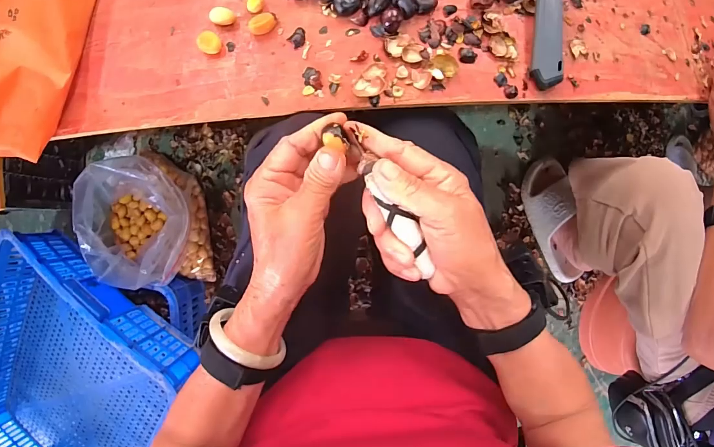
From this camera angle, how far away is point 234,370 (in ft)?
0.919

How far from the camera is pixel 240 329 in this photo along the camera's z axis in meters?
0.283

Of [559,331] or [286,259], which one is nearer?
[286,259]

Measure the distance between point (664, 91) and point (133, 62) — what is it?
1.954 ft

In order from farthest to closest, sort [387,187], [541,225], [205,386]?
[541,225]
[205,386]
[387,187]

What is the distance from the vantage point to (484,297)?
0.893 ft

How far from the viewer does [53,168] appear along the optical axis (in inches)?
24.31

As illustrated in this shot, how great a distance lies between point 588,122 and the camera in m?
0.720

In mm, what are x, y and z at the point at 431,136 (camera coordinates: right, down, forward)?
(71, -81, 365)

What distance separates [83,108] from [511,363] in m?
0.475

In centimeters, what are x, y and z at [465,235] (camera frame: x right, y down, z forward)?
(7.0, 0.9, 25.2)

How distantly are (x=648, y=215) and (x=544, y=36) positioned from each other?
206 mm

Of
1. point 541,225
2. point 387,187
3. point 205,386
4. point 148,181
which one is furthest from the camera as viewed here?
point 541,225

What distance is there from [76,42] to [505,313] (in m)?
0.480

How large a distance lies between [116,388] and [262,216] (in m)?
0.588

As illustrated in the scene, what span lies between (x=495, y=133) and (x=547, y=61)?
1.404 ft

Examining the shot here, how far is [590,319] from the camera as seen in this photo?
2.440 feet

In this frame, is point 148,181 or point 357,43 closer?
point 357,43

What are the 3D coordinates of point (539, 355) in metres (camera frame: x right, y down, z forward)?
(0.147, 0.111, 0.286)

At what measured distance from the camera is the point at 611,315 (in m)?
0.676

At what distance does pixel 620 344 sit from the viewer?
0.646 m

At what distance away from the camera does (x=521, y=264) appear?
308 millimetres
